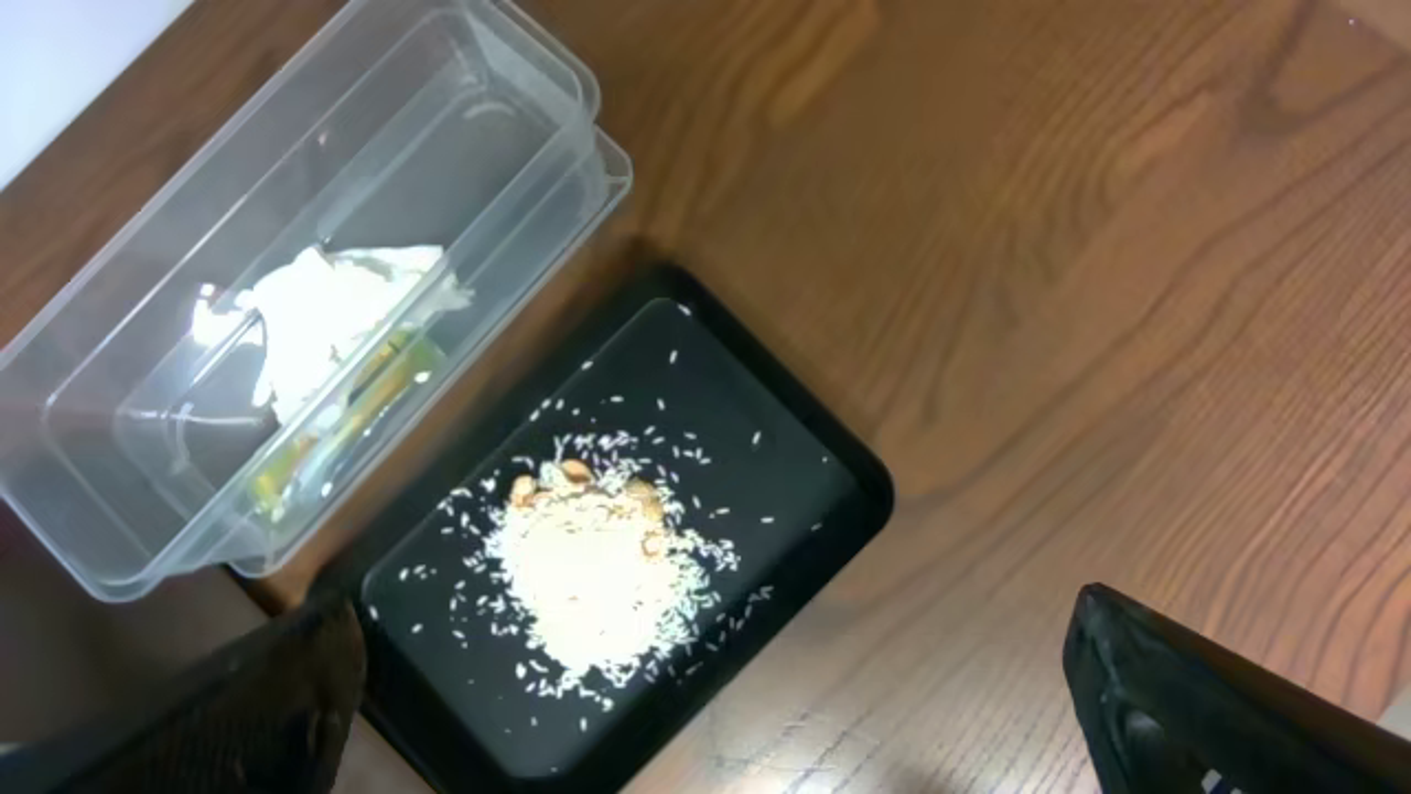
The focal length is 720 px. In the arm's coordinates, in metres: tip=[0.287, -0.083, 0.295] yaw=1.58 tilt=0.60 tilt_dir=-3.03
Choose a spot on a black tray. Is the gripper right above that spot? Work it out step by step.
Black tray: at (684, 376)
Where the gripper would land: (737, 551)
Offset right in the picture ≈ -0.030 m
Offset up in the picture ≈ 0.098 m
Picture right, in the arm's axes = (cos(yaw), sin(yaw)) = (cos(1.58), sin(1.58)) = (-0.009, 1.000)
Picture up, in the arm's axes = (-sin(yaw), cos(yaw)) = (-1.000, -0.009)
Move = offset right × picture right + offset up × picture up = -0.030 × (-0.009, 1.000) + 0.098 × (-1.000, -0.009) = (-0.098, -0.031) m
Target = tip + move = (0.287, -0.083) + (-0.098, -0.031) = (0.189, -0.114) m
Distance to move = √((-0.098)² + (-0.031)²) = 0.103 m
Lined up (within 0.02 m)? 0.103 ≥ 0.02, so no
